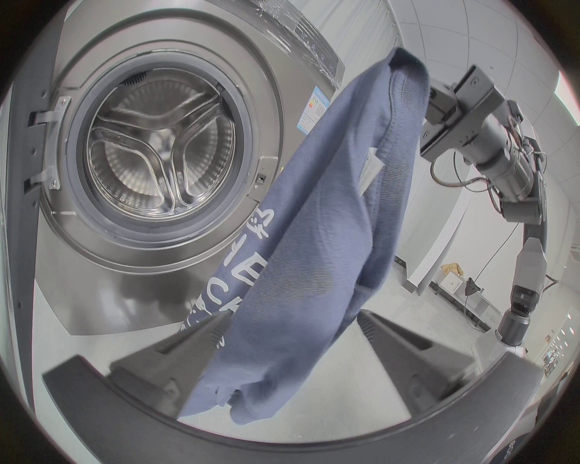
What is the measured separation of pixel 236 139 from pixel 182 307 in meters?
0.44

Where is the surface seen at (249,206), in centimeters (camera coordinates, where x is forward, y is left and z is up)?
(35.1, 9.3, 5.7)

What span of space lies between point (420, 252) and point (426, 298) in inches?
22.39

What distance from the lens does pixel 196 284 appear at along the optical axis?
348mm

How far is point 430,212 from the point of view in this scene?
5.974 feet

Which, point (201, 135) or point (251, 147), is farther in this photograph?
point (201, 135)

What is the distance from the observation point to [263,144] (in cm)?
28.9

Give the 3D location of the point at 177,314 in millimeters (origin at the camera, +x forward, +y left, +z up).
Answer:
(351, 315, -235)

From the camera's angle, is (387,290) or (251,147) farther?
(387,290)

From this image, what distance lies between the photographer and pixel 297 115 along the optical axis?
28.8cm

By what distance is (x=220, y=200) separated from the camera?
1.008ft

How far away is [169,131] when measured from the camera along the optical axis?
0.34 meters

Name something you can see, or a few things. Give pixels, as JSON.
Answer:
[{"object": "shirt", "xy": [327, 242]}]

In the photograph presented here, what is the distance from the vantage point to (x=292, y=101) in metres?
0.26

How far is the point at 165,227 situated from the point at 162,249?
51 millimetres

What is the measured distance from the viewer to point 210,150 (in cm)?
47.9

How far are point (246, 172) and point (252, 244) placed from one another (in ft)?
0.71

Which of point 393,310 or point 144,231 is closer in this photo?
point 144,231
